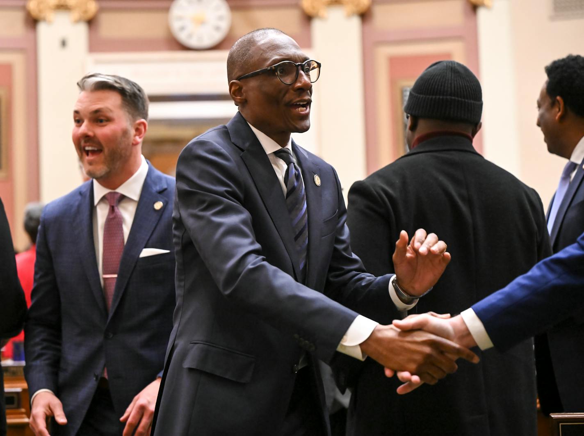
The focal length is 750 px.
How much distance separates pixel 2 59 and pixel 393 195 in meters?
7.67

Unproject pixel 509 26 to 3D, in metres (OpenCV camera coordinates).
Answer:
(2.46, -2.17, 8.46)

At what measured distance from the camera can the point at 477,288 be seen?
213cm

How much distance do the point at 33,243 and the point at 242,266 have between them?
3.21 metres

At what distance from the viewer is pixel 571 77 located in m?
2.94

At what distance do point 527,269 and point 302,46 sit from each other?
6.95 meters

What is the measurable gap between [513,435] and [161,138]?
7.66 m

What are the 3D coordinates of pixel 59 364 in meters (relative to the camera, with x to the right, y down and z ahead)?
(-0.74, 0.47, 2.39)

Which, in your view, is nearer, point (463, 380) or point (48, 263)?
point (463, 380)

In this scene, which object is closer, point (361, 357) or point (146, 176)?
point (361, 357)

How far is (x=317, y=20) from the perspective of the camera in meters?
8.76

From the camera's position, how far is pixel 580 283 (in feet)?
6.52

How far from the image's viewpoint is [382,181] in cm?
215

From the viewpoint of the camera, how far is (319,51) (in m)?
8.73

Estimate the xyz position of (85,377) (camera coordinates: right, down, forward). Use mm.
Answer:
(-636, 494, 2314)

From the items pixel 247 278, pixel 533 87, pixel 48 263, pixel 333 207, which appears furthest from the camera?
pixel 533 87

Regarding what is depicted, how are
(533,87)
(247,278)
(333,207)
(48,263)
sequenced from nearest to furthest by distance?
(247,278) < (333,207) < (48,263) < (533,87)

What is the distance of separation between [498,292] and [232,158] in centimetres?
79

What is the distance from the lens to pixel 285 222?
1.85m

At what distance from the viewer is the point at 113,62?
870 cm

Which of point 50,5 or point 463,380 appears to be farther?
point 50,5

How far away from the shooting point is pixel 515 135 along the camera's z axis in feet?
27.5

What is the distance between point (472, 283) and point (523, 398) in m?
0.35
